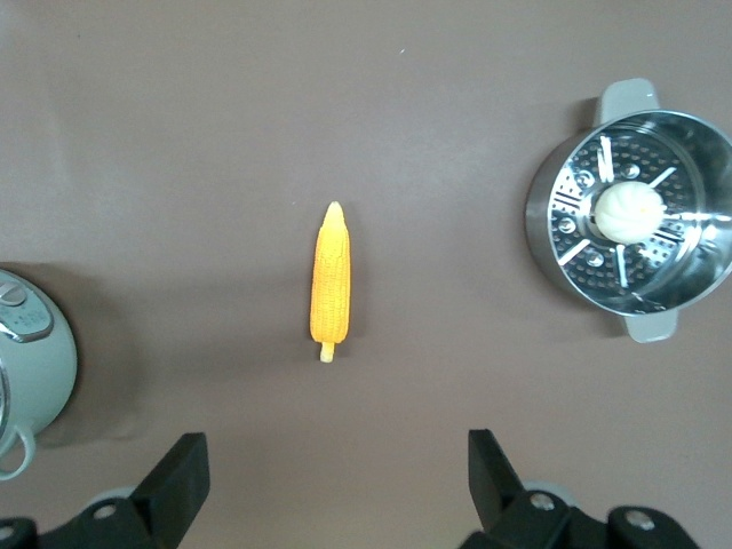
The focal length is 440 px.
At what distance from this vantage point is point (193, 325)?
23.80 inches

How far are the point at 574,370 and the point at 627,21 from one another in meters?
0.46

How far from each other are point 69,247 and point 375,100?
1.480 feet

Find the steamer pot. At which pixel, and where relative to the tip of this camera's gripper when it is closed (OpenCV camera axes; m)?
[636, 217], offset (0.339, -0.131, 0.374)

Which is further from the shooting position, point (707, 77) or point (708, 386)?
point (708, 386)

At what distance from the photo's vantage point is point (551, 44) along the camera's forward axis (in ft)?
1.81

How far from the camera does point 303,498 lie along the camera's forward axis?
2.106 feet

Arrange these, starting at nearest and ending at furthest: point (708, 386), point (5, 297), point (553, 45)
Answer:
point (5, 297), point (553, 45), point (708, 386)

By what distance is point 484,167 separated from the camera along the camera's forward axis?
0.57 m

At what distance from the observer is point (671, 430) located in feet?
2.06

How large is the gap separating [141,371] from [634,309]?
65.6 cm

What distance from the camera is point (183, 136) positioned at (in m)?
0.57

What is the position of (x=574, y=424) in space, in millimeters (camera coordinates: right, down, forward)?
(293, 212, 626)

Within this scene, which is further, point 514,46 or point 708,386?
point 708,386

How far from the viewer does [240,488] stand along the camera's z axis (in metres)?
0.64

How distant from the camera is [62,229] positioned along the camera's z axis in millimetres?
584

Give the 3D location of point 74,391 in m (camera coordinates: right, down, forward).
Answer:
(-0.414, 0.162, 0.617)

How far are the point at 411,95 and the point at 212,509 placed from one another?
64.4cm
